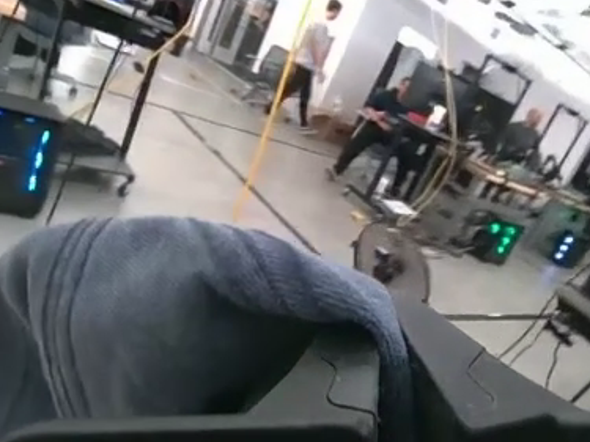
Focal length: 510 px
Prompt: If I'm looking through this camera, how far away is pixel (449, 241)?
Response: 4.80 metres.

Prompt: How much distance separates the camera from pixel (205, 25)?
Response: 5.57 metres.

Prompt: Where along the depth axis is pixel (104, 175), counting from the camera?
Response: 2.97 metres.

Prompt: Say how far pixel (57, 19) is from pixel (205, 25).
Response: 3.21 metres.

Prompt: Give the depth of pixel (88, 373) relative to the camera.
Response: 0.11 metres.

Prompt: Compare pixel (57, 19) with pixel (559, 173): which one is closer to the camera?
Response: Pixel (57, 19).

